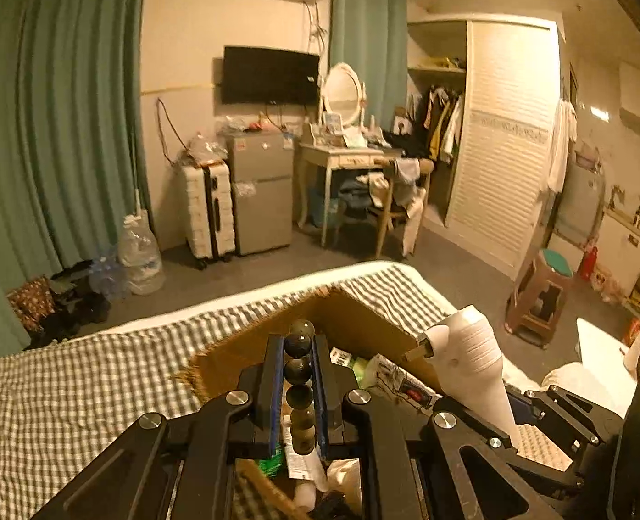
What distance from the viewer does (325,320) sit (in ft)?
1.282

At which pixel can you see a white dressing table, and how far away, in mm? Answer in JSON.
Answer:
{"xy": [342, 156], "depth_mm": 1794}

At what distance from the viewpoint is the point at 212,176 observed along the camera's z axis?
1.444 m

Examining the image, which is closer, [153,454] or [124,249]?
[153,454]

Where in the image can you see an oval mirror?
(341, 91)

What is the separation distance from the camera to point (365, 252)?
1.951m

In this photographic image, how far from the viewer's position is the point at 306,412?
10.4 cm

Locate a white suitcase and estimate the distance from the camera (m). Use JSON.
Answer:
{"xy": [207, 210], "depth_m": 1.523}

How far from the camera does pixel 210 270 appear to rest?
1.656 m

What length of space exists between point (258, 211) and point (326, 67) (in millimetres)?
1278

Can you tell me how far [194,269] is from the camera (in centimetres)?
165.0

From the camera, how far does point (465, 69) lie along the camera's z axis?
1.719 m

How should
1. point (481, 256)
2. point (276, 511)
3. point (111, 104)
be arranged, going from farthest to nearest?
point (481, 256), point (111, 104), point (276, 511)

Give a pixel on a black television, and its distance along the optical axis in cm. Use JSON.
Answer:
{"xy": [269, 75], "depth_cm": 161.5}

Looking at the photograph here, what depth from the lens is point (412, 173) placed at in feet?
4.757

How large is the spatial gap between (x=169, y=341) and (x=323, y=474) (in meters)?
0.324

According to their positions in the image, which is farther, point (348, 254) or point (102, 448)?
point (348, 254)

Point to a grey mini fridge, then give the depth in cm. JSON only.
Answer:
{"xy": [259, 191], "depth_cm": 166.2}

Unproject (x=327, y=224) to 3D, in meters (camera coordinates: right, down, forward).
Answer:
(0.054, -0.257, 2.031)

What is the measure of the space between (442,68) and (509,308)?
6.569 ft

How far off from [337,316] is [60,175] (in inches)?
78.38

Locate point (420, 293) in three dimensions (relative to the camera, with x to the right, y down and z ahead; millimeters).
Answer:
(230, 74, 611)
